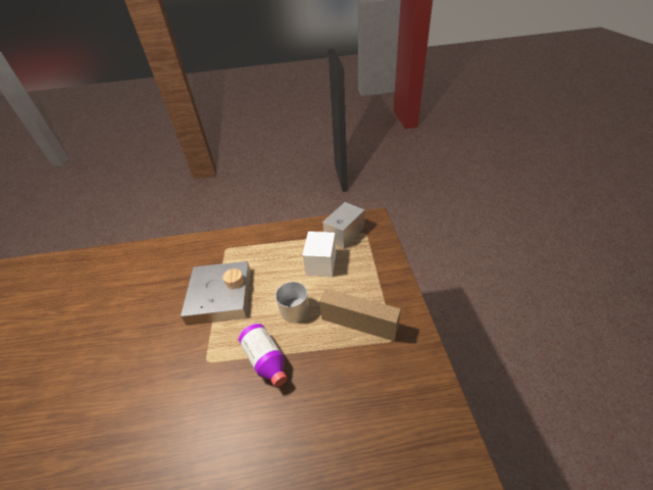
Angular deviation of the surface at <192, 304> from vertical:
90 deg
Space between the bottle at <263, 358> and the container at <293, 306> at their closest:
5.5 cm
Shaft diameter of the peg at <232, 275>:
4.7 cm
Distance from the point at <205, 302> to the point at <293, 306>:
23.4 cm
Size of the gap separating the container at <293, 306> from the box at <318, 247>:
7.9 cm
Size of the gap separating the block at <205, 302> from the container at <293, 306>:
8.5 cm
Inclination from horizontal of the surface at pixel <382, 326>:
90 deg
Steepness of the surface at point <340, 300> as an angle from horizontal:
2 deg
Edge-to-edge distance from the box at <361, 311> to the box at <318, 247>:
10.1 cm
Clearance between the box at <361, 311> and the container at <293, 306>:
3.7 cm
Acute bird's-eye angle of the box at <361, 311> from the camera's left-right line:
22 deg
